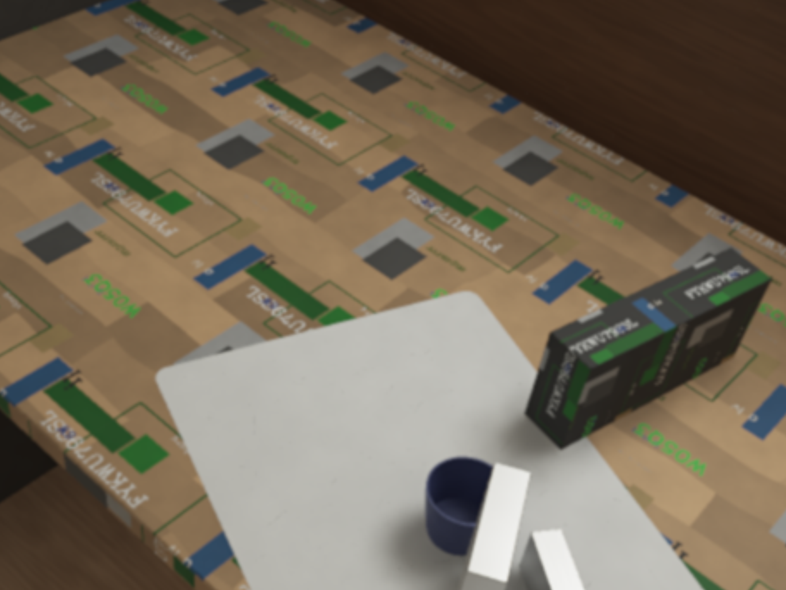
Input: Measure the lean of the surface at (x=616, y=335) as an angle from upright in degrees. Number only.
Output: 90
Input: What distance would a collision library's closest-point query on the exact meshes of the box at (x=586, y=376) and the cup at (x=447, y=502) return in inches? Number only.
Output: 4.3
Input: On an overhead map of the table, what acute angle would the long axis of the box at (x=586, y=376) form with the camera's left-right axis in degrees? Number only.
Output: 36
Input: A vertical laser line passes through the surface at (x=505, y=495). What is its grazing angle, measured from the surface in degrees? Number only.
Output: 90
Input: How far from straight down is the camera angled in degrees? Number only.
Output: 48
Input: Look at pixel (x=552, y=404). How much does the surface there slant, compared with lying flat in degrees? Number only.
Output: 90
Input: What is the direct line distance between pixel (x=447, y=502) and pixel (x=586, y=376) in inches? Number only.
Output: 6.6
